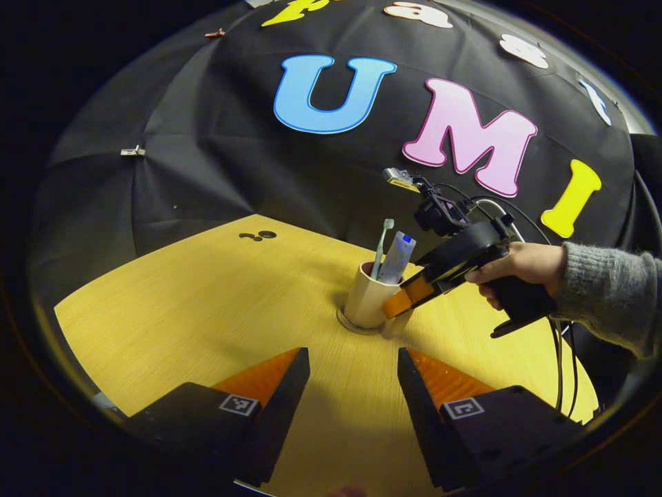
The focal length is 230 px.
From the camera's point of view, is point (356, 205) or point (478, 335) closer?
point (478, 335)

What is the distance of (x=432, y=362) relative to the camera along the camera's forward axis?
116 millimetres

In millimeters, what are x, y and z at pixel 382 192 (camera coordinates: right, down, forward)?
(139, -175, 580)

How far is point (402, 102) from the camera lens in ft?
1.390

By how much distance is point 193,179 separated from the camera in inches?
23.28

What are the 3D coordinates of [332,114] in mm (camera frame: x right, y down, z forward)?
(-9, -393, 478)

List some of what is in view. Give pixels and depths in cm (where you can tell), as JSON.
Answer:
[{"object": "grey sleeve", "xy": [607, 290]}, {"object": "yellow wooden table", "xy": [207, 304], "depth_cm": 30.7}, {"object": "beige cup", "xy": [365, 300], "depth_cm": 32.4}, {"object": "thin round coaster", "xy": [350, 326], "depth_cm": 34.2}, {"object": "white toothpaste tube", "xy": [398, 259], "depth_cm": 31.4}]

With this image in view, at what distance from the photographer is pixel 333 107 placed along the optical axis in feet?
1.529

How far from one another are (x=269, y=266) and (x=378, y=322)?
0.880 ft

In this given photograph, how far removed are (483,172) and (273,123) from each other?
0.598 meters

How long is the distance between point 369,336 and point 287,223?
1.767 feet

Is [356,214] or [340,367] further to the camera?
[356,214]

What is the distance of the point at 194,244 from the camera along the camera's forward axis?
0.461m

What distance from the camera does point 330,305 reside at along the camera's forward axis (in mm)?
393

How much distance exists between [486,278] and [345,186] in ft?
1.594

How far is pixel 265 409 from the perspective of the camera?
74mm

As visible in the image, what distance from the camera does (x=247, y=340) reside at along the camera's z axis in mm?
267

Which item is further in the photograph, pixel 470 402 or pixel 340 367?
pixel 340 367
